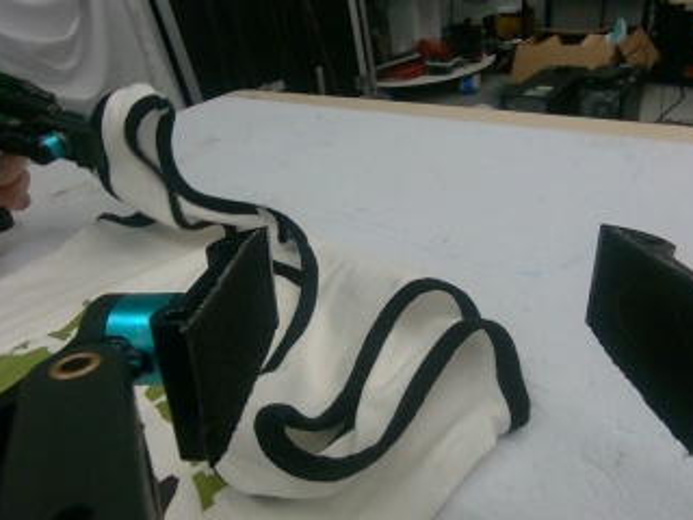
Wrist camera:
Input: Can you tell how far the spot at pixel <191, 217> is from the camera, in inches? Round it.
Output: I'd estimate 12 inches.
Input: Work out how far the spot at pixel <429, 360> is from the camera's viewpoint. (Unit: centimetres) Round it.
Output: Around 17 centimetres.
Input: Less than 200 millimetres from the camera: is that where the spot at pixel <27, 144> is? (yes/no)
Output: No
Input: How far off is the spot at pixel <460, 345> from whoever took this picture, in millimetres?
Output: Looks like 183 millimetres.
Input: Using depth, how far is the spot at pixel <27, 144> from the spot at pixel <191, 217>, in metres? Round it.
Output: Approximately 0.10 metres.
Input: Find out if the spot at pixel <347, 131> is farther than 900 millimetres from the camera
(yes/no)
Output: No
